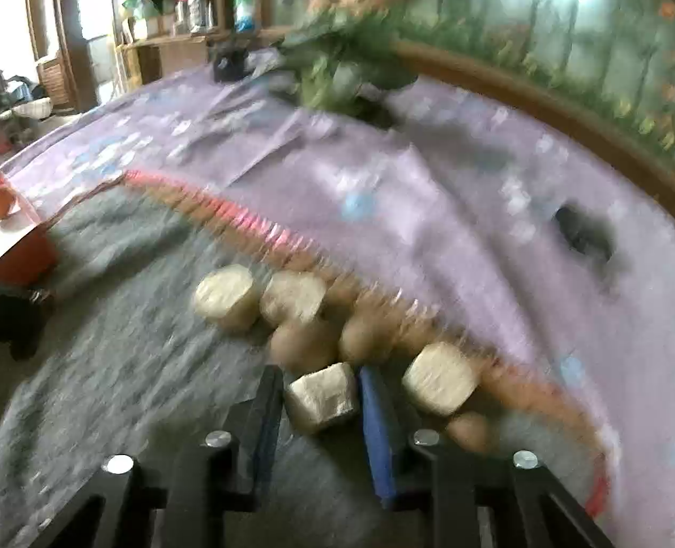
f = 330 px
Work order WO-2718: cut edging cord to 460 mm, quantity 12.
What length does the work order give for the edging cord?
The edging cord is to be cut to 460 mm.

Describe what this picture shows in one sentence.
A two-fingered gripper is at a pale chunk on a grey cloth, near other pale chunks and round brown objects, with a purple patterned cloth and a leafy plant beyond.

Find the distance between the pale cube-shaped chunk near column 323, row 397 and the point at column 335, row 219.
122 millimetres

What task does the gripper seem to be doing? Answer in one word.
Grasping

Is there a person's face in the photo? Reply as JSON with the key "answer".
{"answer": "no"}

